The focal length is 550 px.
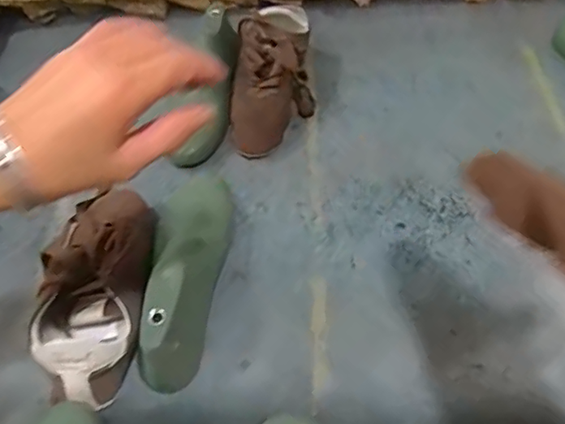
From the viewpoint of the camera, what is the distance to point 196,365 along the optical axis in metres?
0.542

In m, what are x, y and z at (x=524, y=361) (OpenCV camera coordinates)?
(0.226, 0.140, 0.511)

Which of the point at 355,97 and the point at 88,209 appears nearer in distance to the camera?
the point at 88,209

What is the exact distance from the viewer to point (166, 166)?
27.15 inches

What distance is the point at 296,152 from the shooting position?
71.5cm

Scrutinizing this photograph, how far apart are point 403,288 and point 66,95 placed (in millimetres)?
415

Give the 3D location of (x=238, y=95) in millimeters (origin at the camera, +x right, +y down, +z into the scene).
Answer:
(-60, -157, 736)

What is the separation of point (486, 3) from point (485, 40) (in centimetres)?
8.6

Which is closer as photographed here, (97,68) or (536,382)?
(97,68)

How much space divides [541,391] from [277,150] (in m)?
0.409

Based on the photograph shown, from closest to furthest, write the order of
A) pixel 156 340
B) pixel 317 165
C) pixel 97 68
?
pixel 97 68
pixel 156 340
pixel 317 165

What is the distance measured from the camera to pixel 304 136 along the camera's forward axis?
28.86 inches

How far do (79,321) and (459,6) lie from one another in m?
0.735

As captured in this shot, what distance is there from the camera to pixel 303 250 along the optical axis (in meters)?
0.626

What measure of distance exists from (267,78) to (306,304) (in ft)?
1.017

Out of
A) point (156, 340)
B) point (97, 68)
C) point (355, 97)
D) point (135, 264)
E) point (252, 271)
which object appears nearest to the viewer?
point (97, 68)

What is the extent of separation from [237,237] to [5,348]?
27.5 centimetres

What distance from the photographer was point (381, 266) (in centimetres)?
60.2

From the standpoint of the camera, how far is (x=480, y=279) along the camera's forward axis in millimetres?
578

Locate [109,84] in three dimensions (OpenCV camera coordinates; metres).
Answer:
(-0.086, -0.063, 0.271)

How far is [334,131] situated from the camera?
2.408 feet

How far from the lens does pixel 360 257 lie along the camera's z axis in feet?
2.008

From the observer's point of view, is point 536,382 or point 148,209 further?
point 148,209
